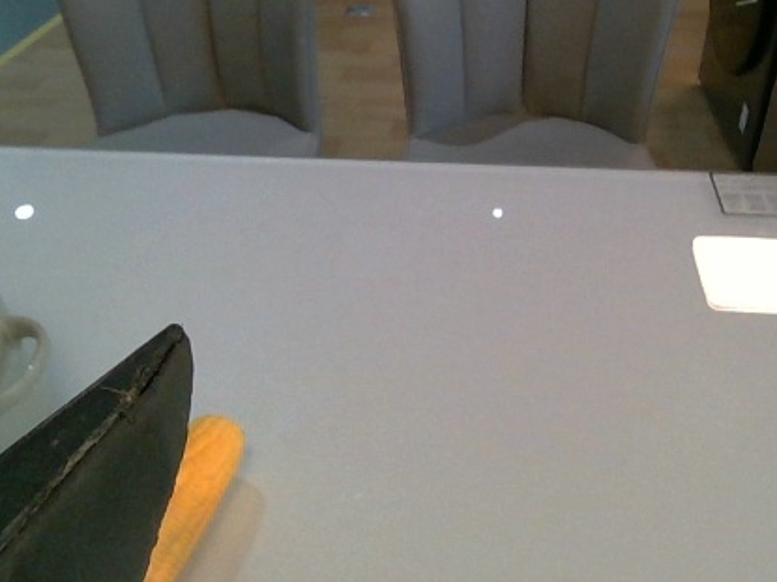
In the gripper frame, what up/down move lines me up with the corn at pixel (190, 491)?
11.5 inches down
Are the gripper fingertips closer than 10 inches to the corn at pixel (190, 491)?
no
